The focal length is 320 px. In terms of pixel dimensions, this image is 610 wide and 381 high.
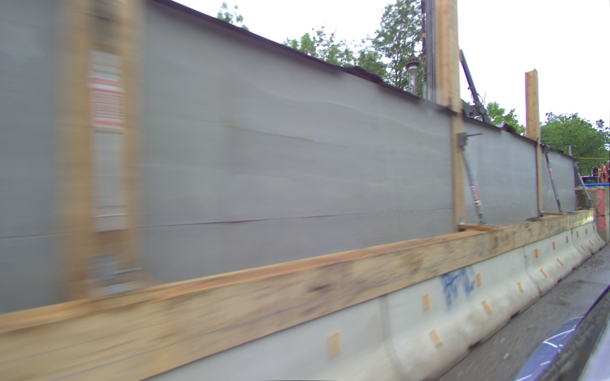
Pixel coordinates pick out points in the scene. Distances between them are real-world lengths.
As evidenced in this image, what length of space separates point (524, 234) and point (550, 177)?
395 cm

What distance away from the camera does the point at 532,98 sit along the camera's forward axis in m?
7.05

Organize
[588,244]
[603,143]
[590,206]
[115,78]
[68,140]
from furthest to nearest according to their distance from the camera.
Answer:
[603,143]
[590,206]
[588,244]
[115,78]
[68,140]

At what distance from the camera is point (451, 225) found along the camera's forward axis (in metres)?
4.08

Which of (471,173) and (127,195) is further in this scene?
(471,173)

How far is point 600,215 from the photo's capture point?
920cm

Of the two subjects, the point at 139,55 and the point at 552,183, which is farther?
the point at 552,183

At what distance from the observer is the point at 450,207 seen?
405 centimetres

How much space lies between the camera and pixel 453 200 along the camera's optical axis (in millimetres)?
4146

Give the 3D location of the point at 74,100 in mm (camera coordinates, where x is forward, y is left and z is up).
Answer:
(1536, 1103, 406)

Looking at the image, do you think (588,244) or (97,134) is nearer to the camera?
(97,134)

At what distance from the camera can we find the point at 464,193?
169 inches

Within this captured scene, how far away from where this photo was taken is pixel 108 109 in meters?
1.51

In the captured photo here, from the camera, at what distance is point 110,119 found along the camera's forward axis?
5.06ft

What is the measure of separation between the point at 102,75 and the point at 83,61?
158mm

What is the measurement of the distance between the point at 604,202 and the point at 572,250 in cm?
433

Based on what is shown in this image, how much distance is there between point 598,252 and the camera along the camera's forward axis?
769 centimetres

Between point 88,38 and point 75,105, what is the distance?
1.09ft

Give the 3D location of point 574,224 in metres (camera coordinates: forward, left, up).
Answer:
(6.69, -5.79, -0.77)

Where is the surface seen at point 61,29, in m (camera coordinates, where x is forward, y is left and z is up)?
(1.54, 1.17, 0.74)

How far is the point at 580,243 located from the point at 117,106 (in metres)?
9.03

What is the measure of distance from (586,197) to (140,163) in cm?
1223

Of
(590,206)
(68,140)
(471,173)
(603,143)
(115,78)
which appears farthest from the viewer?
(603,143)
